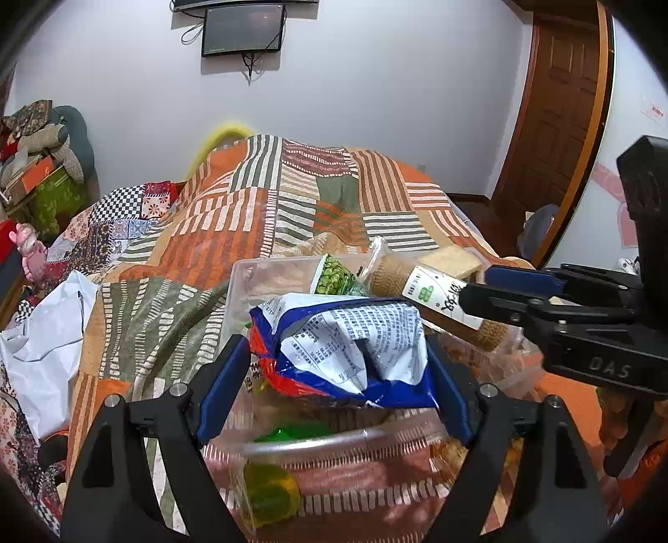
sensor-to-point at 544,328 distance (mm)	78
3D dist the point at 445,296 to the point at 223,310 (mm)	208
nearer of the patchwork blanket near 266,216 and the point at 446,456	point at 446,456
